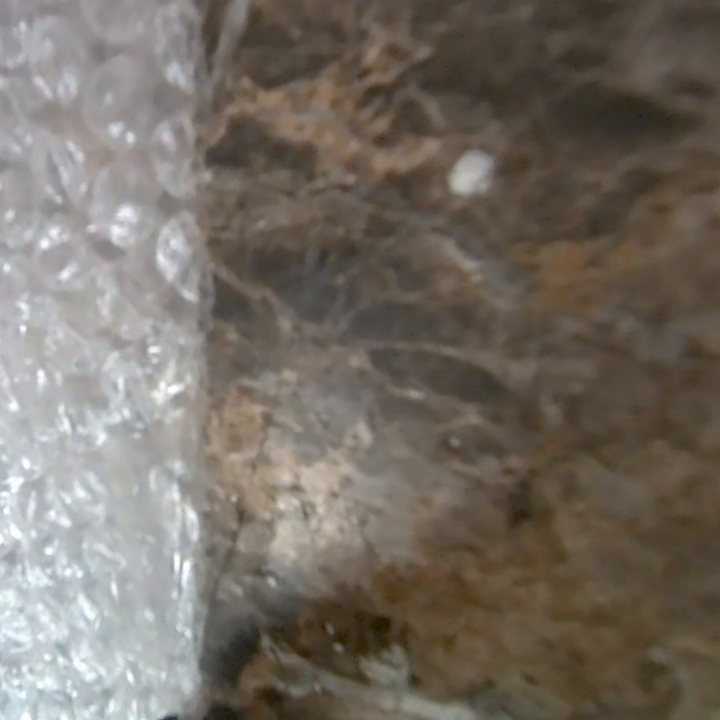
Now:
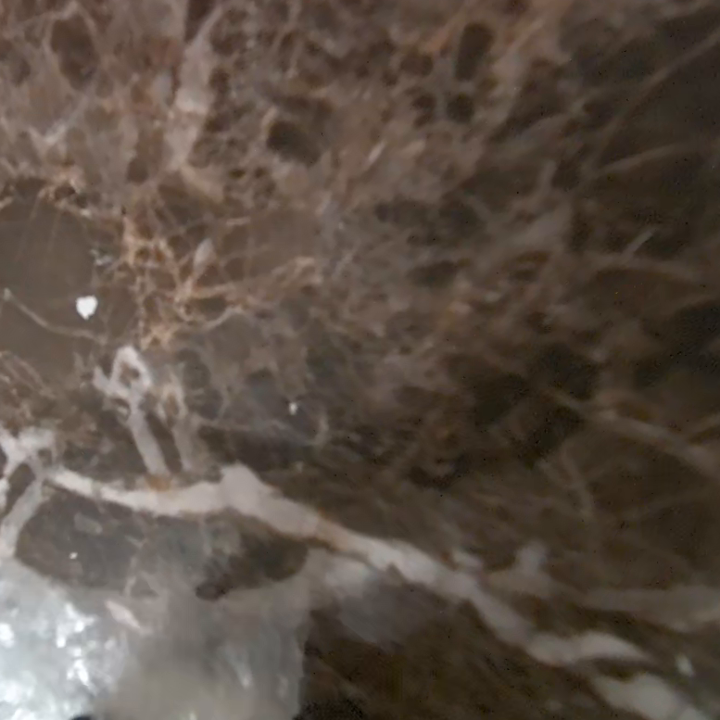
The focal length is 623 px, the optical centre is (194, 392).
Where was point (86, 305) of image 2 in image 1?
out of view
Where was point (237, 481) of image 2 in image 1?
out of view
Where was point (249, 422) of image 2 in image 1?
out of view
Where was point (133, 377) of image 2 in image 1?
out of view
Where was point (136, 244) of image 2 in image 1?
out of view
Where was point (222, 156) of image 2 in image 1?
out of view
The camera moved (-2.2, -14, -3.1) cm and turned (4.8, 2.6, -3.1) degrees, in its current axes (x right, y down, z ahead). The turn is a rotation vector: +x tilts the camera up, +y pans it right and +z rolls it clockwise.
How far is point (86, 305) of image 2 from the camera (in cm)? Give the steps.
Same point in image 1: out of view, so can't triangulate
Depth ≈ 10.3 cm
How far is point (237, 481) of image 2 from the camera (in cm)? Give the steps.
Same point in image 1: out of view, so can't triangulate
Depth ≈ 9.5 cm
